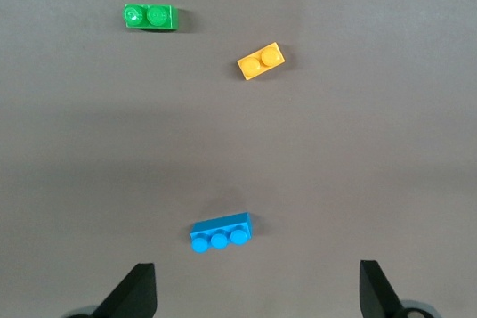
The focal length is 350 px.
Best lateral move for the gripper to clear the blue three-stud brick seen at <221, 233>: right.
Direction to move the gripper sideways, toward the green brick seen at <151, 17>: left.
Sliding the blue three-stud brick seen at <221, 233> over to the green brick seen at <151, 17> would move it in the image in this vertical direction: up.
